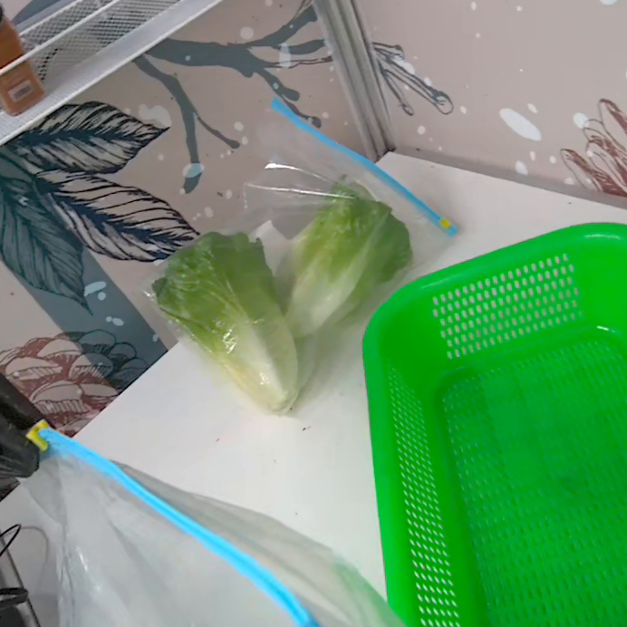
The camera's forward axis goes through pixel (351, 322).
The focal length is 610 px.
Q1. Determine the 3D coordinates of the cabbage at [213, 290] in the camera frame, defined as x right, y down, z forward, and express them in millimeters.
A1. (-154, -25, 622)

